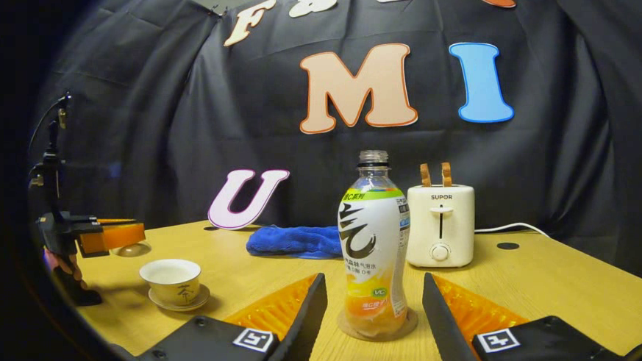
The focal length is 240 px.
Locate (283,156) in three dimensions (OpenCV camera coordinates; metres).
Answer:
(-0.138, -0.097, 0.844)

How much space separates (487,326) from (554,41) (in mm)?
871

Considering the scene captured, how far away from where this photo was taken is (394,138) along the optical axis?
2.196 ft

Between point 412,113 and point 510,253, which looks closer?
point 510,253

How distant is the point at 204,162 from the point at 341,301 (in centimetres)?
101.9

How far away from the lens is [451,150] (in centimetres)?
57.8

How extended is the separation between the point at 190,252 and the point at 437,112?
809 millimetres

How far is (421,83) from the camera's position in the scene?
608 millimetres

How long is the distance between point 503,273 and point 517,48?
2.354 feet

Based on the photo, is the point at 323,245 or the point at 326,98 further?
the point at 326,98

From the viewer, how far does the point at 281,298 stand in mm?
122

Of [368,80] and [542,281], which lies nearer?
[542,281]

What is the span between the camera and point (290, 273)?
422mm

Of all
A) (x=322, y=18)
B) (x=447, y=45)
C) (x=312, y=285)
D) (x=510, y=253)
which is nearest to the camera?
(x=312, y=285)

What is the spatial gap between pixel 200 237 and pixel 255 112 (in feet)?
1.868

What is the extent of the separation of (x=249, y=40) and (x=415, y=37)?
814mm

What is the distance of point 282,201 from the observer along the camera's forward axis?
2.826 feet

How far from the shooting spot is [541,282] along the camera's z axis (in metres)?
0.209

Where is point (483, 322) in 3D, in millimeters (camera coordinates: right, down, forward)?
(72, 81, 74)

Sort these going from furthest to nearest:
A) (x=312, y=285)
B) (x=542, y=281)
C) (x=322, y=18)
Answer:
1. (x=322, y=18)
2. (x=542, y=281)
3. (x=312, y=285)

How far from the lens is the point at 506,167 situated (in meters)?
0.489

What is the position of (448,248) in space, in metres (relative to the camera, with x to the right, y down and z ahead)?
(0.215, 0.137, 0.350)

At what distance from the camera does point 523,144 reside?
453 mm
